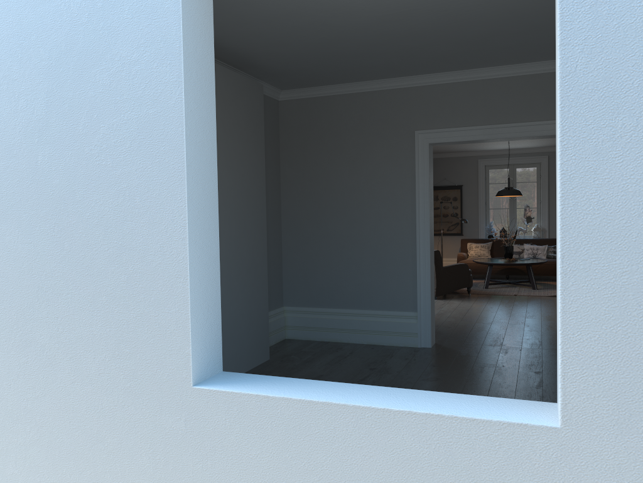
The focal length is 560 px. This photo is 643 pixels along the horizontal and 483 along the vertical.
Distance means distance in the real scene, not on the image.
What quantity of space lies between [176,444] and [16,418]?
777 millimetres

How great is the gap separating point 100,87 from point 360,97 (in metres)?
4.11

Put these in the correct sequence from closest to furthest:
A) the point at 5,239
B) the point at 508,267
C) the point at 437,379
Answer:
1. the point at 5,239
2. the point at 437,379
3. the point at 508,267

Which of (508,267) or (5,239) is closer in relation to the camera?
(5,239)

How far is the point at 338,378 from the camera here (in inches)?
184

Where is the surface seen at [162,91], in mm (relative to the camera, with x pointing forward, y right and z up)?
(1936, -551, 508)

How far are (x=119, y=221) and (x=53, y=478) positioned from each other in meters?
1.07

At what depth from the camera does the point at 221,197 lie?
4553mm

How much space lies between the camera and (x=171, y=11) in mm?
1908

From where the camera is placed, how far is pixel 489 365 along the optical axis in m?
4.98

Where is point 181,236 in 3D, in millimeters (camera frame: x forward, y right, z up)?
(1933, -487, 4)

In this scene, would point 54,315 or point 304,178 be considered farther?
point 304,178

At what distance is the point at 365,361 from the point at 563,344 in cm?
378

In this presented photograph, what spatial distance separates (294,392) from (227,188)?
301 centimetres

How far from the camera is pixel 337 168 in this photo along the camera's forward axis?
5.97 meters

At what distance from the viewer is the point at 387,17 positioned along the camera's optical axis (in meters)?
3.91

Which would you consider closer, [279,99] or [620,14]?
[620,14]

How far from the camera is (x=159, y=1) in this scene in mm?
1925

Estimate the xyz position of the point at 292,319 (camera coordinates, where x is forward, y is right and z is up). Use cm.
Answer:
(620, -32, -90)

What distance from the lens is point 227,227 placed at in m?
4.63

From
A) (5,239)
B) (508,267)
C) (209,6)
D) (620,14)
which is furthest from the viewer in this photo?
(508,267)

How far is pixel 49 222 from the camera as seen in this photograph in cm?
215

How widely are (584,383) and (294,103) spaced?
5101 millimetres
